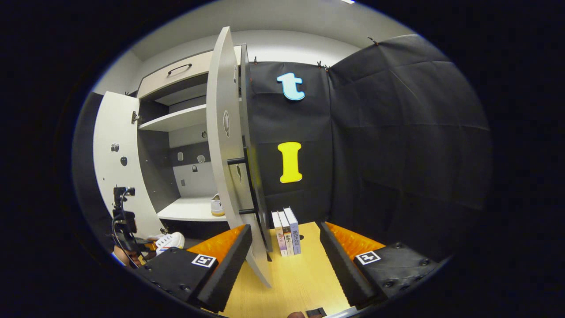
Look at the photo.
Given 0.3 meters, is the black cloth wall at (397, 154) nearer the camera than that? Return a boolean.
False

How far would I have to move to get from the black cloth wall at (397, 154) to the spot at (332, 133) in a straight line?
625 millimeters

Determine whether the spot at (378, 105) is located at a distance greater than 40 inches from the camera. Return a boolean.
False

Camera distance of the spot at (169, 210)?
466 millimeters

